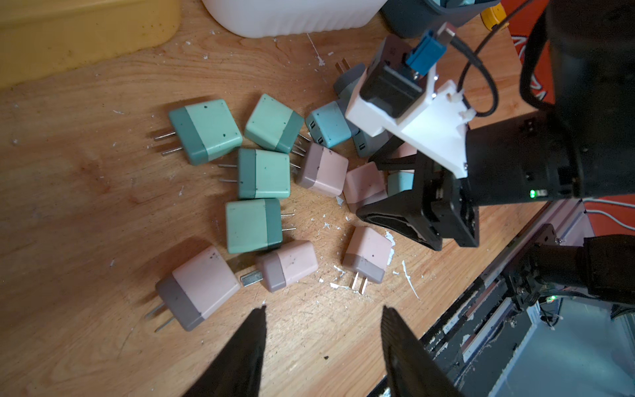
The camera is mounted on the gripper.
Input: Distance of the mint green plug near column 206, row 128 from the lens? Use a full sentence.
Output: The mint green plug near column 206, row 128 lies at roughly 18.2 cm from the camera.
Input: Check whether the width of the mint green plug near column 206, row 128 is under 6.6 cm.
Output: yes
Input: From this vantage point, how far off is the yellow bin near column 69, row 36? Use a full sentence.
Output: The camera sees the yellow bin near column 69, row 36 at a depth of 14.2 cm.
